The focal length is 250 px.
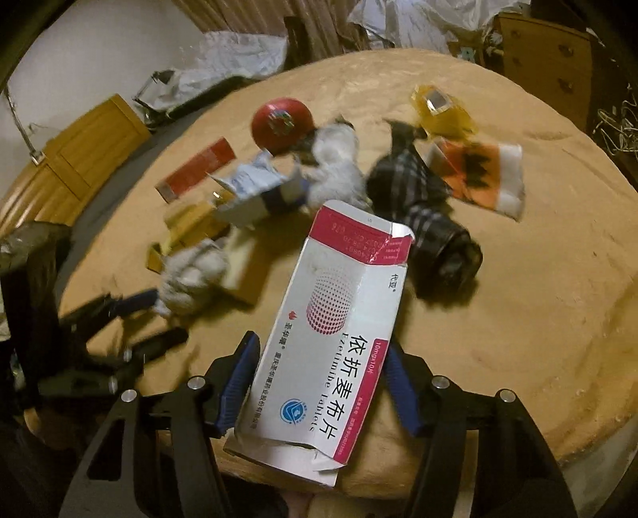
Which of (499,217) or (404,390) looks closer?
(404,390)

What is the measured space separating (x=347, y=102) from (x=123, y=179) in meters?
1.011

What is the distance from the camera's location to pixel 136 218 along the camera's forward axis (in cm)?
39.1

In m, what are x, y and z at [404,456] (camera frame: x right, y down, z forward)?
(0.045, 0.096, 0.092)

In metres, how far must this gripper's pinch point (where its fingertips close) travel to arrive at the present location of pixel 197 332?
0.105

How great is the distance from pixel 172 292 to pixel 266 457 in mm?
129

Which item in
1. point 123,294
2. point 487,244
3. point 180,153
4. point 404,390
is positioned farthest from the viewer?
point 180,153

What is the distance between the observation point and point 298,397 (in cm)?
8.5

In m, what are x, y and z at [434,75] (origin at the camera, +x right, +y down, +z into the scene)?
(0.277, -0.461, 0.391)

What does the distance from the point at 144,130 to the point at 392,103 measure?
1828 mm

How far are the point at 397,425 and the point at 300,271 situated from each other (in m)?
0.094

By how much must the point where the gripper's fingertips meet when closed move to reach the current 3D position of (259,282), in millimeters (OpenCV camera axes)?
(-41, -27, 35)

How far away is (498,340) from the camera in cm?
10.6

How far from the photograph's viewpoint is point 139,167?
0.748 m

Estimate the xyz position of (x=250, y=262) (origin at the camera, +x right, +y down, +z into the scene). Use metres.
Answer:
(-0.045, -0.004, 0.158)

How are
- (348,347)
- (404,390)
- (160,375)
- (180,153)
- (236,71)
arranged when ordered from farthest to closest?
(236,71), (180,153), (160,375), (348,347), (404,390)

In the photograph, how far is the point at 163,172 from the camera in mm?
504

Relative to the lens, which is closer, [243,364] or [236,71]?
[243,364]

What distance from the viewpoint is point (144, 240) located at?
0.312 m

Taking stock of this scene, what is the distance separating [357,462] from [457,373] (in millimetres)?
71

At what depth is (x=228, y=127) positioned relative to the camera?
0.521 m

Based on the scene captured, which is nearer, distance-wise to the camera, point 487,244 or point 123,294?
point 487,244

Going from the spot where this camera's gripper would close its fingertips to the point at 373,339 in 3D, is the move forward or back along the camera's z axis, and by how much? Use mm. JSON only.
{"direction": "back", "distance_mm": 32}

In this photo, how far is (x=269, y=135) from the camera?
0.765 feet

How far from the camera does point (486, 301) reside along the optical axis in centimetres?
12.0

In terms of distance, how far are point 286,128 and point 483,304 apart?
0.239 meters

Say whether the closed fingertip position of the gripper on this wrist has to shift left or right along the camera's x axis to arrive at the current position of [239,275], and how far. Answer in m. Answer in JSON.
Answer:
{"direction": "left", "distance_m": 0.051}
